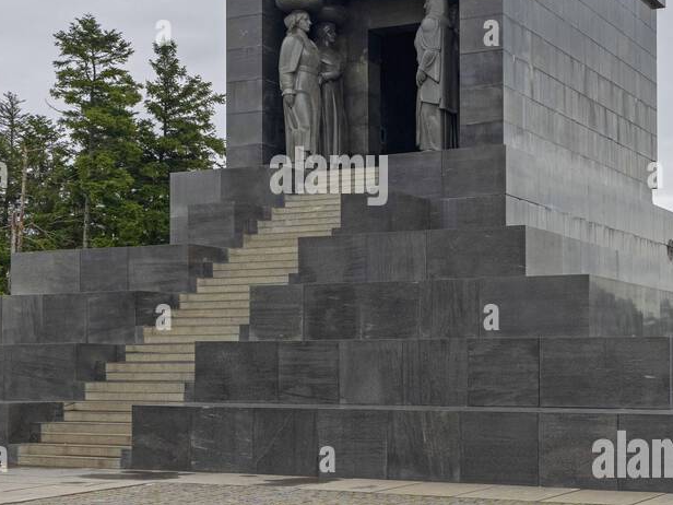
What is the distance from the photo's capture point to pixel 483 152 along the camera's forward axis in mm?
22097

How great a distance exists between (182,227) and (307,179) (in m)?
2.45

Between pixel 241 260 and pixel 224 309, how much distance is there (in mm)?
1682

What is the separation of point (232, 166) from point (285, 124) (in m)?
1.36

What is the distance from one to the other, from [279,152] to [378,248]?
301 inches

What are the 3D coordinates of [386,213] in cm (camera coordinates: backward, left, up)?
(-2073, -78, 61)

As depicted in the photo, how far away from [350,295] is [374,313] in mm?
421

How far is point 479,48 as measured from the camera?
23576 millimetres

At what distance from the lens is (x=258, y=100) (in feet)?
84.2

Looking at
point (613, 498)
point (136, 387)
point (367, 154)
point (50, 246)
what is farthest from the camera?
point (50, 246)

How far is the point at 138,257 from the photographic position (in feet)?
69.7

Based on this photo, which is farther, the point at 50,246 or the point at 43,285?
the point at 50,246

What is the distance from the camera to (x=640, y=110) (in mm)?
30485

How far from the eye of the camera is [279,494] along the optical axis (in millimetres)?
13679

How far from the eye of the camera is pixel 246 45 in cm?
2593

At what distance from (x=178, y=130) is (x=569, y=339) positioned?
137 ft

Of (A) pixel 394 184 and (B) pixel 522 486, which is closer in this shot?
(B) pixel 522 486

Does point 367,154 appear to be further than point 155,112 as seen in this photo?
No

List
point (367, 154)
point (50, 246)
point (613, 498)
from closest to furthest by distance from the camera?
1. point (613, 498)
2. point (367, 154)
3. point (50, 246)

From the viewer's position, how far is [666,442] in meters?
13.9

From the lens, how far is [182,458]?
16321 mm

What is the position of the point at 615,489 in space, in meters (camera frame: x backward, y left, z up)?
(-14.22, -2.99, -2.53)

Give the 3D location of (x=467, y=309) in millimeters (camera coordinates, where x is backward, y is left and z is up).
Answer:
(-16651, -1643, -720)
